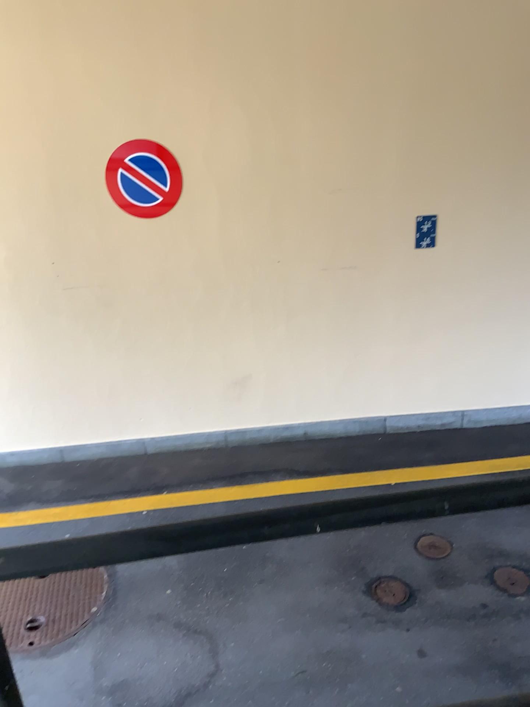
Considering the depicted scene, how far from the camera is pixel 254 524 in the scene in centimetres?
80

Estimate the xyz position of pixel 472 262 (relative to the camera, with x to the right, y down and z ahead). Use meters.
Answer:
(1.50, -0.60, 4.23)

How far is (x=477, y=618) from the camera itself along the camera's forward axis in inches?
114

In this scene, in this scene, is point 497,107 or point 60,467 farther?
point 60,467

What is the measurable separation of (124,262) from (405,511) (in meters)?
3.57

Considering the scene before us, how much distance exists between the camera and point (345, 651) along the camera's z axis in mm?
2746

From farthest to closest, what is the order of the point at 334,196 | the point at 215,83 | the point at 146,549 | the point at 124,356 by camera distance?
the point at 124,356 → the point at 334,196 → the point at 215,83 → the point at 146,549

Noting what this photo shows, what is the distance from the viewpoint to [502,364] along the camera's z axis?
451 cm

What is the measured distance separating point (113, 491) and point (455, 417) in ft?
8.64

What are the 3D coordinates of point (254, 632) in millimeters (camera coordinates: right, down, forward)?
(-48, 1407, 2889)

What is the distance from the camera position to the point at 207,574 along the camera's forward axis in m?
3.30

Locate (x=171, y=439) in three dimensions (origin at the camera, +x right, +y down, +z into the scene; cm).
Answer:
(-71, 72, 453)

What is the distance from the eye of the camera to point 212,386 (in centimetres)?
445

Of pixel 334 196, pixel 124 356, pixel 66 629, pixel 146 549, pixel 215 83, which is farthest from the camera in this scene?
pixel 124 356

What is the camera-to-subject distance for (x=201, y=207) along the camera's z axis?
3.97 metres

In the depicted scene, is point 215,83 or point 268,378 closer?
point 215,83

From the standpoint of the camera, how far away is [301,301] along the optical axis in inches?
168

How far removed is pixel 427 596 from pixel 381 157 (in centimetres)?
270

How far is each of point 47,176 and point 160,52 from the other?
1.07 metres

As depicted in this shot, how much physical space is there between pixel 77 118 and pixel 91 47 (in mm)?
427

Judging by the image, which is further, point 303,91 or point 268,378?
point 268,378

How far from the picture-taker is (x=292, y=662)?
2.70 m

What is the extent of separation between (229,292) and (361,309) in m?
0.98
